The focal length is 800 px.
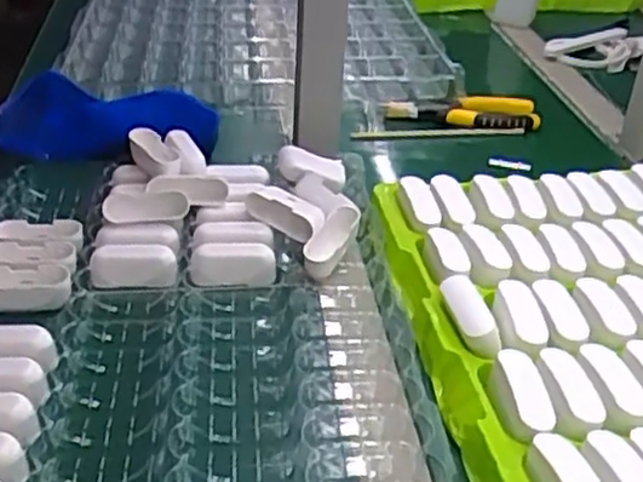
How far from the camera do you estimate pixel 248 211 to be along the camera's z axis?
635 millimetres

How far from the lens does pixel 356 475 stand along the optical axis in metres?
0.464

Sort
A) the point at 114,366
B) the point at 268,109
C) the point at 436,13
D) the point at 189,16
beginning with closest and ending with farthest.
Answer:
the point at 114,366, the point at 268,109, the point at 189,16, the point at 436,13

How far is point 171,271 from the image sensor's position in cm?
59.3

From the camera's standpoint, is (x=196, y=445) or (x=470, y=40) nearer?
(x=196, y=445)

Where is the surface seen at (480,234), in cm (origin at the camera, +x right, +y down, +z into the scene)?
(12.6, -0.5, 63.8)

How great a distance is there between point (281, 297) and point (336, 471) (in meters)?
0.158

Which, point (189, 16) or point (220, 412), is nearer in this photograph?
point (220, 412)

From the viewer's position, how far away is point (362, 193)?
68.4cm

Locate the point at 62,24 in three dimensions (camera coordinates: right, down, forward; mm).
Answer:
(-486, -406, 1482)

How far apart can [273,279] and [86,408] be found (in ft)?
0.563

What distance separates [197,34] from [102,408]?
2.255 feet

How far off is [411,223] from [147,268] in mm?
219

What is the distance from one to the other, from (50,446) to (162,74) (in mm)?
582

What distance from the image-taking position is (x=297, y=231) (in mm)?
623

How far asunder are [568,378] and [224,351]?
0.734 ft

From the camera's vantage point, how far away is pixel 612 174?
71.7 centimetres

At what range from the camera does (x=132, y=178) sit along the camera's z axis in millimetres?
687

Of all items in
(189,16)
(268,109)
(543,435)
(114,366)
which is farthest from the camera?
(189,16)

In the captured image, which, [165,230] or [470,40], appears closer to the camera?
[165,230]

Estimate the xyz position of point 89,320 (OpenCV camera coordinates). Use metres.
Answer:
(-0.163, 0.056, 0.556)

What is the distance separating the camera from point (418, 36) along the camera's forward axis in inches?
39.83

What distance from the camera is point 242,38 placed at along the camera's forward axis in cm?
103.8
